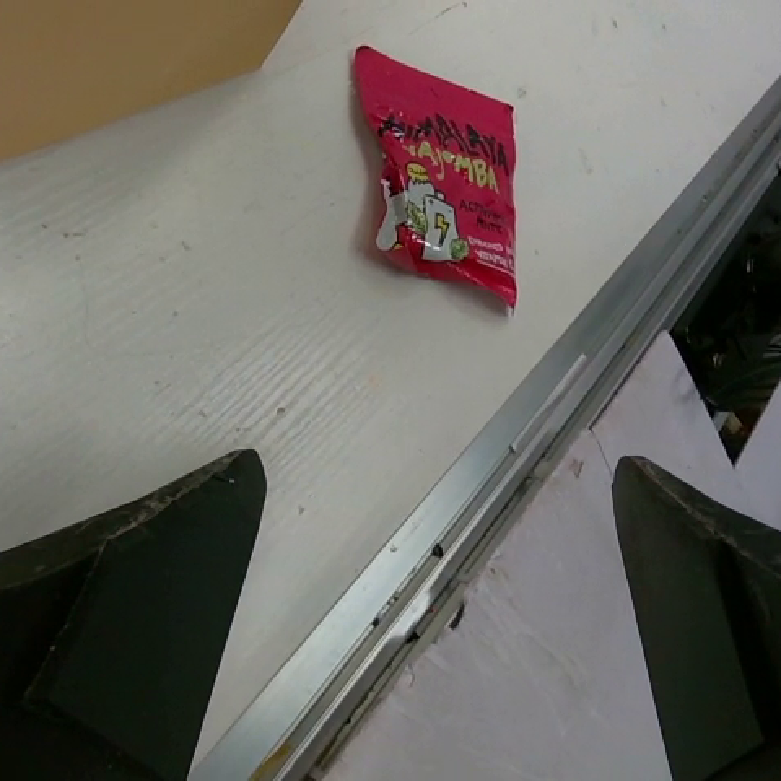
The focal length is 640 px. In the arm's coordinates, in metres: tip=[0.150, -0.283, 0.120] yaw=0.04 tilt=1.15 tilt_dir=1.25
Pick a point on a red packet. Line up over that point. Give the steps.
Red packet: at (446, 137)
Going straight down, the gripper lands at: (265, 474)
Error right in the picture ~ 0.069 m
Error up in the picture ~ 0.148 m
Picture right, in the arm's axes = (cos(yaw), sin(yaw)) = (cos(0.04), sin(0.04)) = (0.999, 0.040)
Picture up, in the arm's axes = (-sin(yaw), cos(yaw)) = (-0.040, 0.999)
Move = error right * picture right + error up * picture up = 0.069 * (0.999, 0.040) + 0.148 * (-0.040, 0.999) = (0.063, 0.151) m
Target = tip + move = (0.150, -0.283) + (0.063, 0.151) = (0.213, -0.132) m
Length of the move = sqrt(0.063**2 + 0.151**2) = 0.164 m
Lined up before the move (within 0.02 m)? 0.164 >= 0.02, so no
